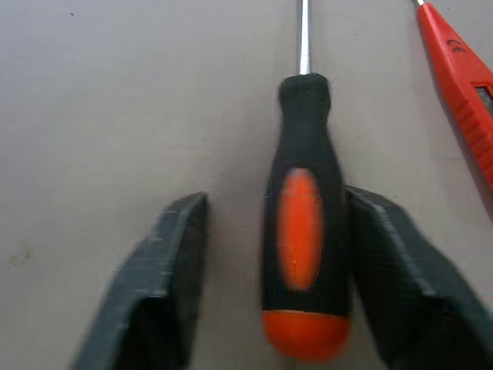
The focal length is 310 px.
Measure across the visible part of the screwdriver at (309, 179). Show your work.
Physical size ≈ 2.2 cm
Edge pixels: (269, 181), (343, 179)
Size in pixels = √((343 − 269)² + (181 − 179)²) = 74 px
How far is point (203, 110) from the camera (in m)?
0.11
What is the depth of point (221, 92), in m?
0.12
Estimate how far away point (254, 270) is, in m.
0.09
